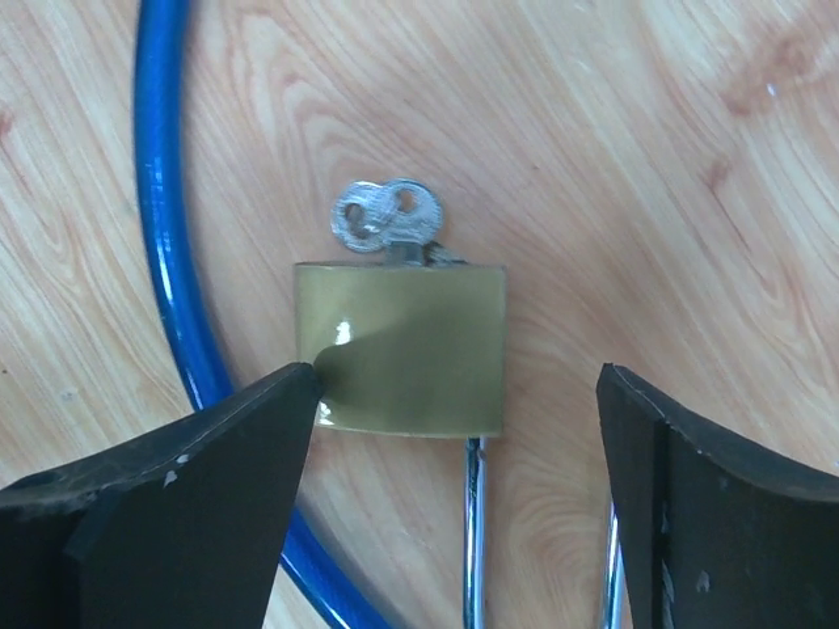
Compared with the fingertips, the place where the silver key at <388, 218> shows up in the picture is higher.
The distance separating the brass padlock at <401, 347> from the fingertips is 1.6 centimetres.
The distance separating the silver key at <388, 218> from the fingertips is 4.8 centimetres.
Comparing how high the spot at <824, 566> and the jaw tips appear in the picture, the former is lower.
